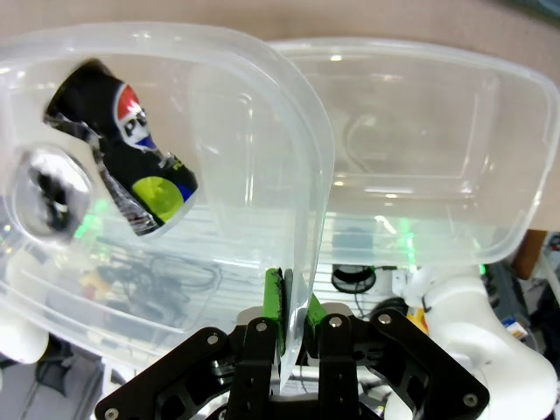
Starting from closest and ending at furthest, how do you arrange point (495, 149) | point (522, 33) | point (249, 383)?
point (249, 383) → point (522, 33) → point (495, 149)

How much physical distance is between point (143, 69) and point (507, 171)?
1.467 feet

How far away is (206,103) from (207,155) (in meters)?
0.060

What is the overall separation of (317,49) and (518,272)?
5.953 feet

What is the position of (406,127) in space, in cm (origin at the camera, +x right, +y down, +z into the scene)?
(13.7, -9.7, 31.9)

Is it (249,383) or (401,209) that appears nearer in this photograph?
(249,383)

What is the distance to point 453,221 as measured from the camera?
38.4 cm

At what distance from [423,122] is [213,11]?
0.251m

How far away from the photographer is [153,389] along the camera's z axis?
0.077 metres

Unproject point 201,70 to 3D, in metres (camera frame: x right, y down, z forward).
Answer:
(-0.078, -0.145, 0.287)

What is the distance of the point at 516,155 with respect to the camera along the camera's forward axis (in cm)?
31.0

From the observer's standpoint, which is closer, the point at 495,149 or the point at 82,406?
the point at 495,149

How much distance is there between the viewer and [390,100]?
0.996ft

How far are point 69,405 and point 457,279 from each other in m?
3.162

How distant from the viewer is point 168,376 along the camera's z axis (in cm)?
8.3

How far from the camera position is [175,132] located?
0.334 metres

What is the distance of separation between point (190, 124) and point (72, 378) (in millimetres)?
3028

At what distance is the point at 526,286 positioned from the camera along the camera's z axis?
1.543 metres

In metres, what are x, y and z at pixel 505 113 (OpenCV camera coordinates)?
(0.256, -0.118, 0.284)

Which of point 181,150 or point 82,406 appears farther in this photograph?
point 82,406

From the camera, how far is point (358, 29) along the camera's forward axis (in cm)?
26.5

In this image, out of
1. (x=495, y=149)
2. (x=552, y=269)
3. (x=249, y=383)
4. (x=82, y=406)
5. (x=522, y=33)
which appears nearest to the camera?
(x=249, y=383)

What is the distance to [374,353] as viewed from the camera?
10.4cm
